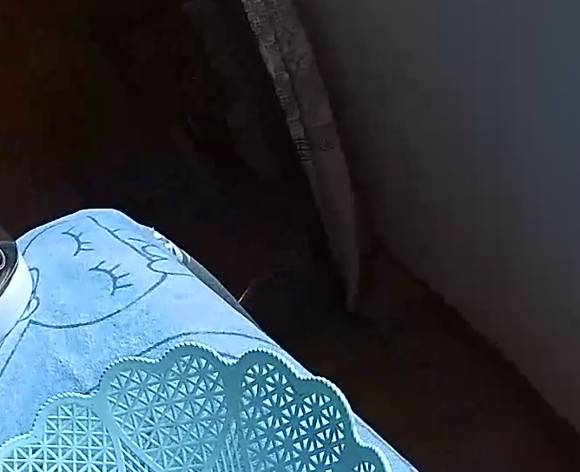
The point at 480,366 is it farther from camera than the point at 112,129? Return a boolean.
false
Give the depth of the point at 32,469 relative to the camera. Use feet. Tell me briefly.
Along the camera's viewing axis, the point at 32,469 is 0.8 ft out.
How far away from the viewer does the point at 26,86 sit (feet)? Tell me briefly.
Relative to the camera, the point at 26,86 sits at a depth of 5.3 ft.
Depth to the point at 124,34, please. Use feet. Tell me briefly.
The estimated depth of the point at 124,34 from the camera is 4.1 ft.
